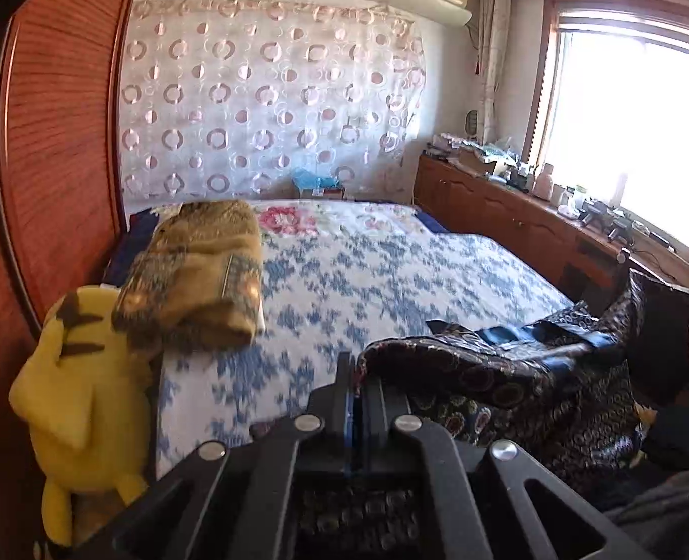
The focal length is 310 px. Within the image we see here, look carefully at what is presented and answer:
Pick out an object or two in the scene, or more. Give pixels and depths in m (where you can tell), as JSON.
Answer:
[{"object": "bed", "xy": [362, 276], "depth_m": 0.492}, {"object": "yellow plush toy", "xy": [81, 401]}, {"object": "dark garment", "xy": [508, 376]}, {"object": "wooden wardrobe", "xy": [55, 150]}, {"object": "folded olive-brown blanket", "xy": [201, 276], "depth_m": 0.329}, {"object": "grey cloth", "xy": [678, 512]}]

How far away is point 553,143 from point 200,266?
92.74 inches

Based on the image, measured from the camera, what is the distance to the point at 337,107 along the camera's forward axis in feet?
6.58

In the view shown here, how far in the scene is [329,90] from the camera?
1917 millimetres

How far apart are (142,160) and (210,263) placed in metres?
2.03

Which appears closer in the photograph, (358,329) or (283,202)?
(358,329)

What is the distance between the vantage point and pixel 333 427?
73mm

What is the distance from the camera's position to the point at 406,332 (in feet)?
1.27

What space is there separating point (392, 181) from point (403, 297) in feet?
7.19

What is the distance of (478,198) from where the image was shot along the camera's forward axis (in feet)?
6.16

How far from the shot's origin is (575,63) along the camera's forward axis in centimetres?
130.9

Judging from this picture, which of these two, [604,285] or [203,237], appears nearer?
[203,237]

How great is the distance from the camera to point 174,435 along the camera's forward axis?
0.722 ft

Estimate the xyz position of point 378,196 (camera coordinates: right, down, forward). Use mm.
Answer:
(273, -689, 2474)

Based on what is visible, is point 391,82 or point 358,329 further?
point 391,82

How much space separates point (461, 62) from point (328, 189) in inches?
66.06

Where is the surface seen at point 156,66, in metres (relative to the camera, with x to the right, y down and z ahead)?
(-1.276, -1.418, 1.395)

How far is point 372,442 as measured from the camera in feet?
0.23
